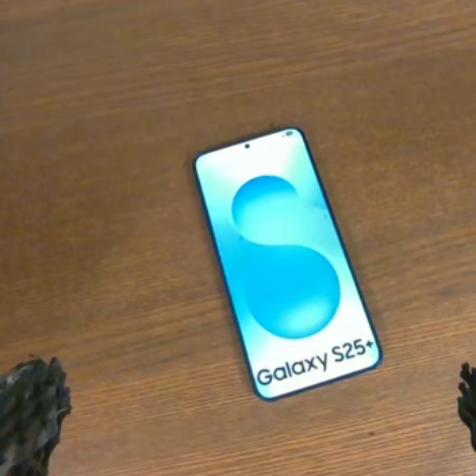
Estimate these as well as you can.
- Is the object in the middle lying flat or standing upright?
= It is lying flat with its front facing up.
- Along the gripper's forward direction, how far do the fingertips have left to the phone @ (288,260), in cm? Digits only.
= 16.0
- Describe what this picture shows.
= A phone, or a dummy of one, labelled "Galaxy S25+" with a big blue S shape on its front lies on a brown wood-grain surface, with dark gripper tips at the lower left and right edges.
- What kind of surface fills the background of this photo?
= It is a brown surface with a wood grain.
